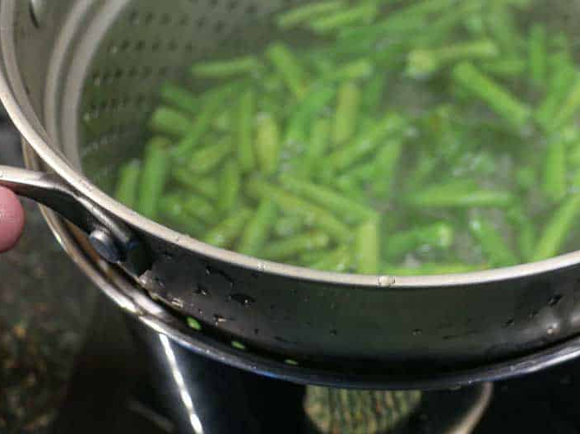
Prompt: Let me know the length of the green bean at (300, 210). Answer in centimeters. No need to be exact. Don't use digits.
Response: four centimetres

